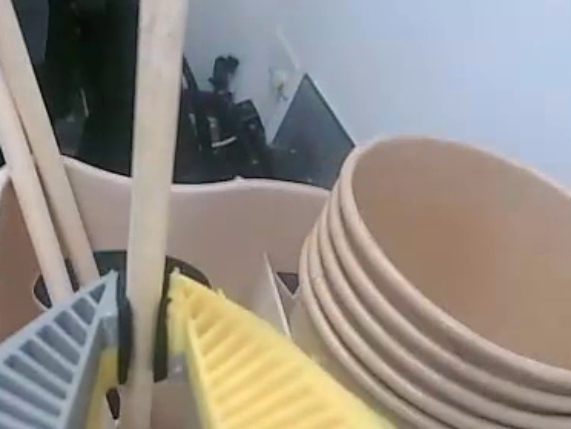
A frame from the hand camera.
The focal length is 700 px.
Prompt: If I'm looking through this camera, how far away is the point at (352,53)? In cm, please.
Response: Approx. 106.6 centimetres.

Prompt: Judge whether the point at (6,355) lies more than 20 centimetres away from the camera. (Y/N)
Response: N.

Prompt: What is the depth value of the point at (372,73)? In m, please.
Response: Approx. 1.027 metres.

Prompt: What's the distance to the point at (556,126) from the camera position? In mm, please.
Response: Approx. 769 millimetres.

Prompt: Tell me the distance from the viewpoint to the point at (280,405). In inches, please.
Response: Approx. 3.8 inches.

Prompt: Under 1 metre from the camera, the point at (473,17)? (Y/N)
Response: Y.

